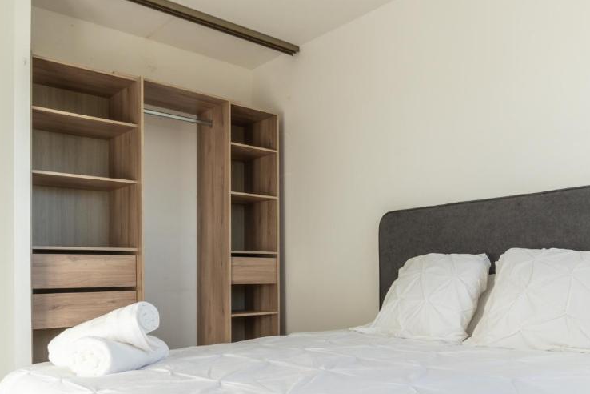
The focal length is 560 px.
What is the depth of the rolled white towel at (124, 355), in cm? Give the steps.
Edges: (67, 358), (168, 355)
Real span ≈ 33.0 cm
Span in the image = √((168 - 67)² + (358 - 355)²) = 101 px
Distance = focal length · real span / span in the image = 560 · 33.0 / 101 = 183.0 cm
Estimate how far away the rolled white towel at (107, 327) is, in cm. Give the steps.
Edges: (48, 343), (160, 322)
Real span ≈ 39.7 cm
Span in the image = √((160 - 48)² + (343 - 322)²) = 114 px
Distance = focal length · real span / span in the image = 560 · 39.7 / 114 = 195.0 cm
